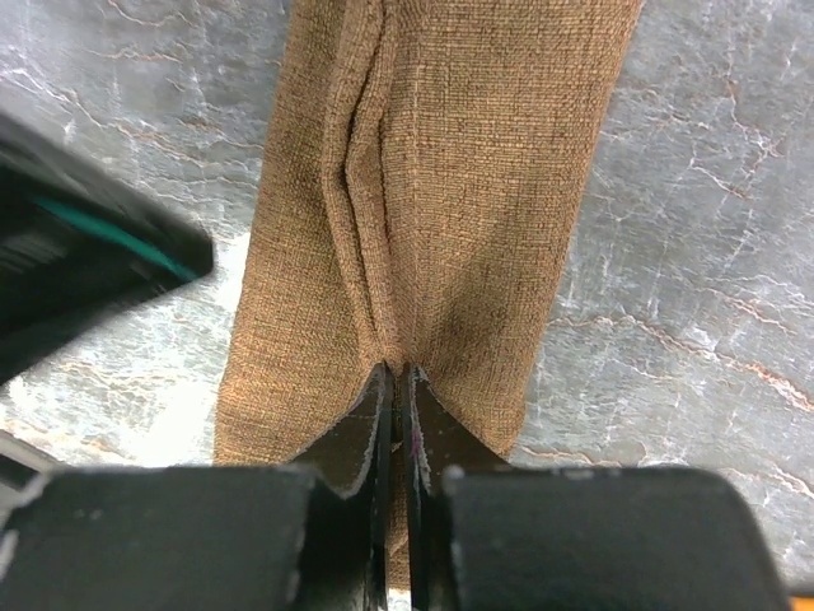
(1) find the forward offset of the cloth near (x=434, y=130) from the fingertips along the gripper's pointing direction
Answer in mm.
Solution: 42
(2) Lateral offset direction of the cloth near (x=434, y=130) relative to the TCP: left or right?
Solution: right
